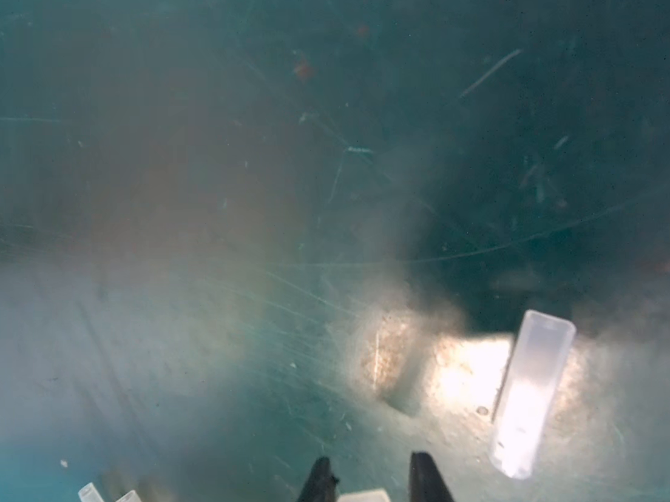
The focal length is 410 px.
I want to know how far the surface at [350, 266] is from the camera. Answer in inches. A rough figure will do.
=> 5 in from the camera.
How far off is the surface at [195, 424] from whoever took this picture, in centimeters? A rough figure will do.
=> Depth: 17 cm.
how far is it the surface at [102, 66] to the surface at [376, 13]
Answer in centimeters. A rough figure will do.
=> Close to 9 cm.
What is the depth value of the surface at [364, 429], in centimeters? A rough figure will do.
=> The surface at [364, 429] sits about 13 cm away.
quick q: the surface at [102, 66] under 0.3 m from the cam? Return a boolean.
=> true
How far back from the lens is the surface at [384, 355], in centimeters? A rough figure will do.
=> 12 cm.
